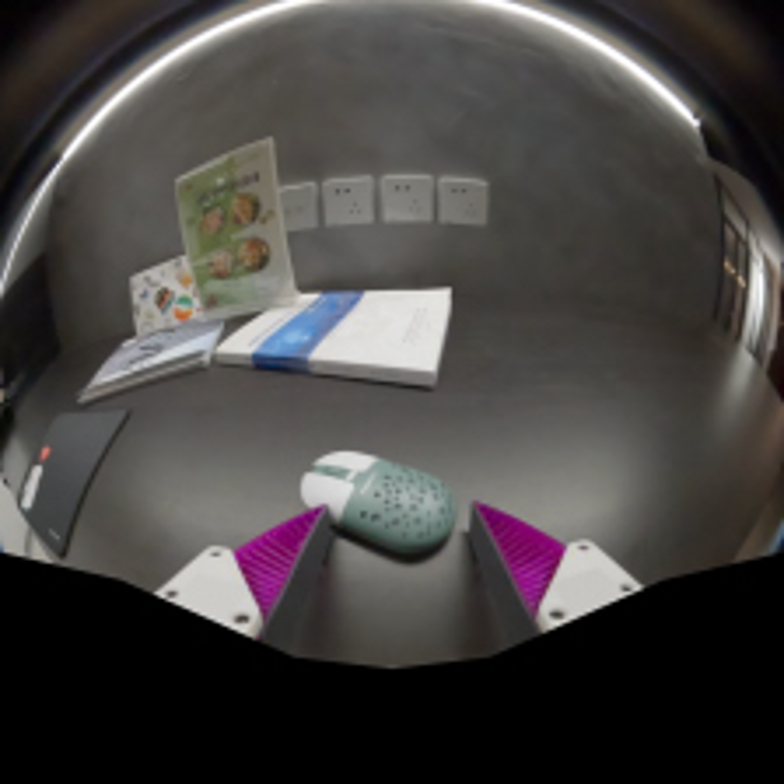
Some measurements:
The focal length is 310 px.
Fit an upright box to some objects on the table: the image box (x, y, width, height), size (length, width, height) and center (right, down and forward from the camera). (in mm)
- green and white computer mouse: [301, 452, 154, 104], [103, 53, 29], [-11, 72, 192] mm

